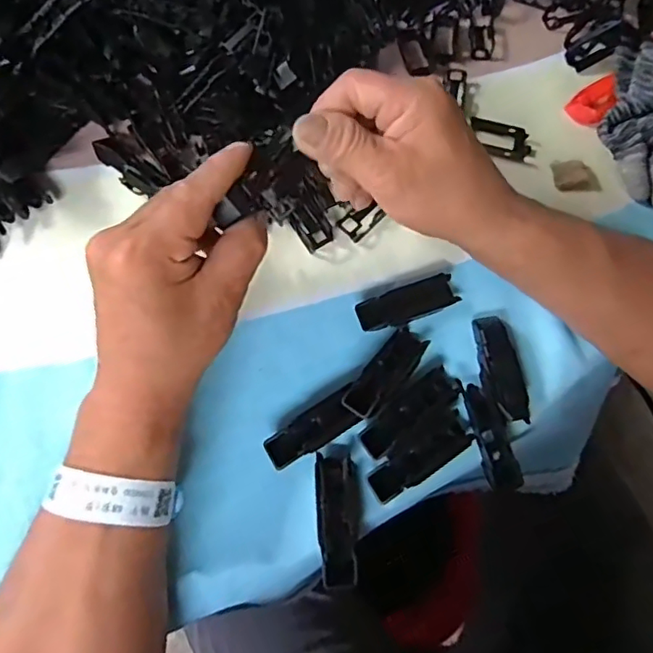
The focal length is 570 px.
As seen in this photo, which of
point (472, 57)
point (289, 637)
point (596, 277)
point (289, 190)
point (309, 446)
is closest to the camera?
point (596, 277)

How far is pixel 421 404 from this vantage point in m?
0.354

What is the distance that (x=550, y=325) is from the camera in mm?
364

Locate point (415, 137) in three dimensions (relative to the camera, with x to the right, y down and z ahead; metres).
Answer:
(0.046, -0.098, 0.276)

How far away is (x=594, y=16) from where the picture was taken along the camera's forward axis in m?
0.428

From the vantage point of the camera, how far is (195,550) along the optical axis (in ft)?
1.103

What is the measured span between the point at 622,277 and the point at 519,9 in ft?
0.920

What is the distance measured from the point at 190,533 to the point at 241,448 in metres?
0.050

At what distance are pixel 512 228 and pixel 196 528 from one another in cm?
23.7

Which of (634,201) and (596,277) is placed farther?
(634,201)

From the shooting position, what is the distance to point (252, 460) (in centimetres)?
34.2

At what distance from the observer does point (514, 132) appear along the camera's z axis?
0.398 metres

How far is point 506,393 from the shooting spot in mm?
349

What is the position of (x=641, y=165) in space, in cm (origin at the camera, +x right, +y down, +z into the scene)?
(22.3, -11.5, 37.9)

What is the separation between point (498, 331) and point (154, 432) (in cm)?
20.8

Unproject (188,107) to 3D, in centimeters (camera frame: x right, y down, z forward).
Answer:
(-9.9, -15.8, 39.0)

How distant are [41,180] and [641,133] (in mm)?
430

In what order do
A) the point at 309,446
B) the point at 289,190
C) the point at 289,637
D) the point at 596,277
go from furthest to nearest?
the point at 289,637
the point at 289,190
the point at 309,446
the point at 596,277

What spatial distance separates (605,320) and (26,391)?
0.350 metres

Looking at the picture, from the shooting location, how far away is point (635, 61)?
0.398m

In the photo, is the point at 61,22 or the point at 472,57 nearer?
the point at 61,22

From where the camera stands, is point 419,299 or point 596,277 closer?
point 596,277

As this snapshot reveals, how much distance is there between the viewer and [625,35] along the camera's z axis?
16.43 inches
